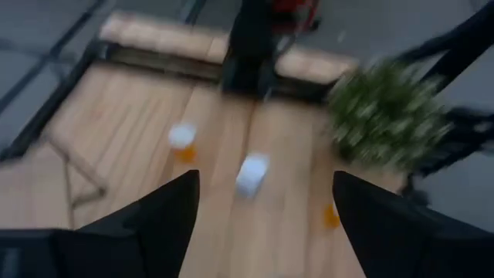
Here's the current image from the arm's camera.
> To keep a tool well away from the white cap at pixel (181,135), on which side of the potted plant at pixel (390,127) should it wait, right or left in the image?
Options: right | left
right
> If the ratio of the length of the potted plant at pixel (390,127) to the length of the white cap at pixel (181,135) were reported as greater than 1, would that be an error?
Options: no | yes
no
> If the potted plant at pixel (390,127) stays put and the white cap at pixel (181,135) is nudged sideways toward it, is the white cap at pixel (181,135) nudged left or right?
Options: left | right
right
> If someone claimed the potted plant at pixel (390,127) is larger than the white cap at pixel (181,135), would they be in error?
Options: yes | no
no
